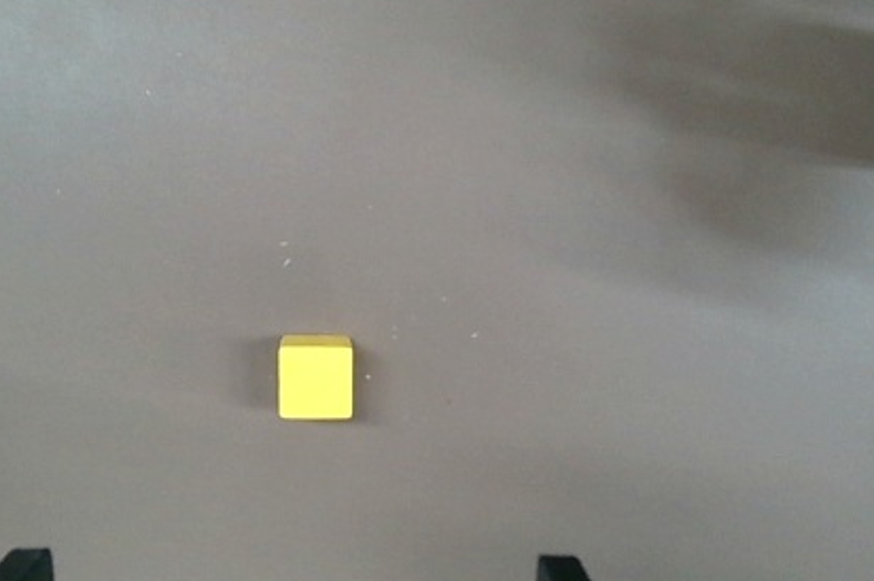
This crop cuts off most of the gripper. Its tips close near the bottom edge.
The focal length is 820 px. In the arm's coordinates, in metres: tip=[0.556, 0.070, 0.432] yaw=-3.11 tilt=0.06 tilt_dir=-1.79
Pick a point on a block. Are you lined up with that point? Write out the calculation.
Block: pixel (312, 359)
Spot straight below the gripper: (329, 322)
Gap right in the picture ≈ -0.011 m
Gap up in the picture ≈ -0.019 m
Picture right, in the arm's axes = (cos(yaw), sin(yaw)) = (cos(-3.11), sin(-3.11)) = (-1.000, -0.032)
Picture up, in the arm's axes = (-sin(yaw), cos(yaw)) = (0.032, -1.000)
Move = gap right · picture right + gap up · picture up = -0.011 · (-1.000, -0.032) + (-0.019) · (0.032, -1.000) = (0.010, 0.019) m
Target = tip + move = (0.556, 0.070) + (0.010, 0.019) = (0.566, 0.089) m
Distance to move = √(0.010² + 0.019²) = 0.021 m
Lined up (within 0.02 m)? 0.021 ≥ 0.02, so no
